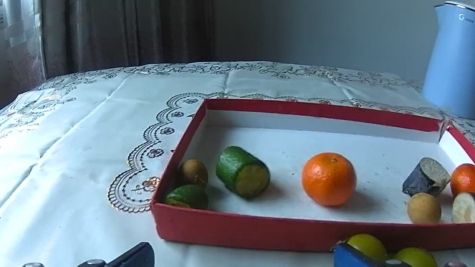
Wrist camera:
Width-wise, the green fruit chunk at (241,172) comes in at 4.4 centimeters.
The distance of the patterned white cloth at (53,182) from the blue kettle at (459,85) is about 66.3 centimeters.
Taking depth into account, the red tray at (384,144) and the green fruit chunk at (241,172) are 19.8 centimeters apart.
